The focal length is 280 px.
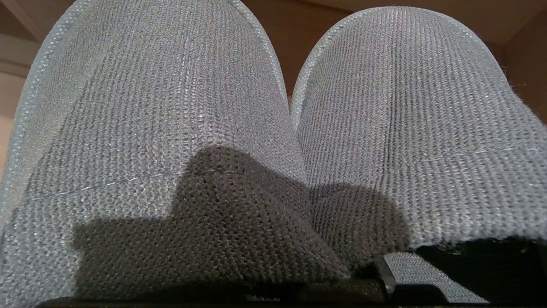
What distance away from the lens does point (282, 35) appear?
2.803 ft

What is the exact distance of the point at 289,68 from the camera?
0.821 m

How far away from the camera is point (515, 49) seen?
0.855 metres

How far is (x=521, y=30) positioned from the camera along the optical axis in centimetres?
84.4

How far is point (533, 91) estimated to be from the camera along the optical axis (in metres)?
0.759

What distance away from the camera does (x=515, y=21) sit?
0.831 metres

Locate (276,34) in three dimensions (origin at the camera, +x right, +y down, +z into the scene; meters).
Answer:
(0.006, -0.368, 0.853)

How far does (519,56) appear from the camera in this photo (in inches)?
32.82

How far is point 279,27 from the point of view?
863 millimetres

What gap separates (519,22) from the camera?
2.724 feet
